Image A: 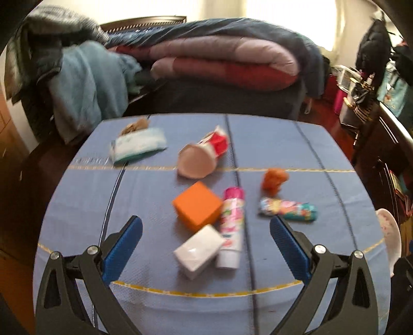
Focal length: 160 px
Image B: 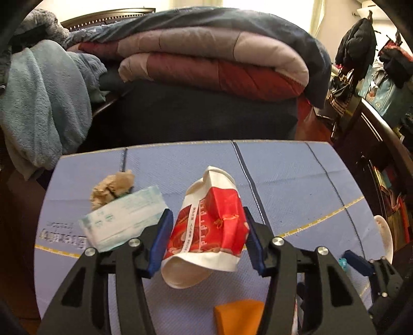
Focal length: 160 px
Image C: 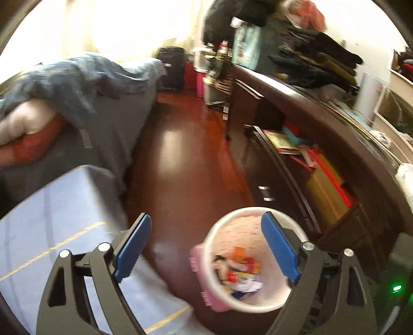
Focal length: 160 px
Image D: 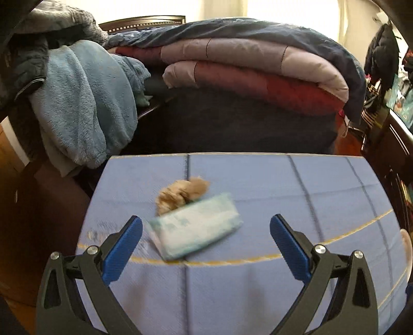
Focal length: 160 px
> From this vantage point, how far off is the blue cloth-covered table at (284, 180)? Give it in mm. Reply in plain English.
It's about 210 millimetres away.
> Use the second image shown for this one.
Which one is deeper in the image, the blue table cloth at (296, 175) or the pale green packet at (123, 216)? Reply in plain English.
the blue table cloth
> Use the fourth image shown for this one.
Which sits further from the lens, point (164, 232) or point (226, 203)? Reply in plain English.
Point (226, 203) lies farther out.
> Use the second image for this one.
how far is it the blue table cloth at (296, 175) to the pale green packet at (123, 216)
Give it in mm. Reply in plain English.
About 240 millimetres, straight-line.
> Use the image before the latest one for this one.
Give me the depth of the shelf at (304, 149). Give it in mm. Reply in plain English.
It's roughly 614 millimetres from the lens.
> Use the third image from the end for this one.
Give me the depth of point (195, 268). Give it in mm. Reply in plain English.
I'd estimate 79 millimetres.
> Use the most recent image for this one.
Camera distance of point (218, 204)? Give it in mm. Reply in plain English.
Maybe 163 millimetres.
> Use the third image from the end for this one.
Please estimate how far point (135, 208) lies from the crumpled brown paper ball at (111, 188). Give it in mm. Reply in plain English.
~34 millimetres
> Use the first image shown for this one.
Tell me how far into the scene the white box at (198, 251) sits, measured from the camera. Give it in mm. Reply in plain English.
100 millimetres, roughly.
